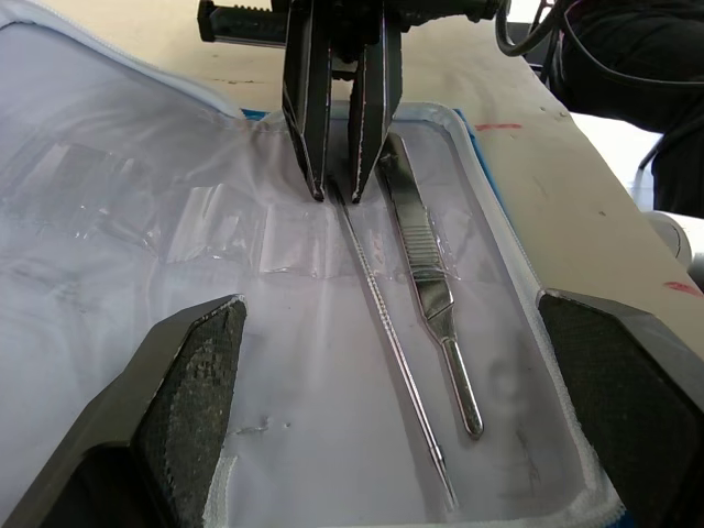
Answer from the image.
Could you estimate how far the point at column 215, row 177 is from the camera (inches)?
Roughly 5 in.

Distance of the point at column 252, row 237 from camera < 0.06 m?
No.

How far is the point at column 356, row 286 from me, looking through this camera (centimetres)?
Roughly 11 cm.

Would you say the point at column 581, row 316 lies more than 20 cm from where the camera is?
No.

